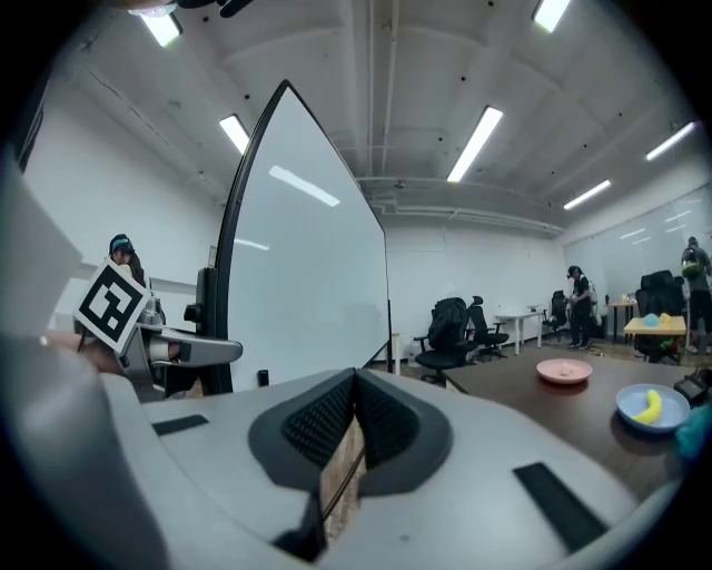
point x=435, y=210 z distance from camera: 275 centimeters.
range to point x=228, y=159: 180 centimeters.
depth reading for point x=437, y=141: 205 centimeters.
point x=428, y=224 distance from viewpoint: 317 centimeters.
point x=433, y=275 to point x=465, y=194 straight line: 204 centimeters.
depth at point x=428, y=256: 309 centimeters.
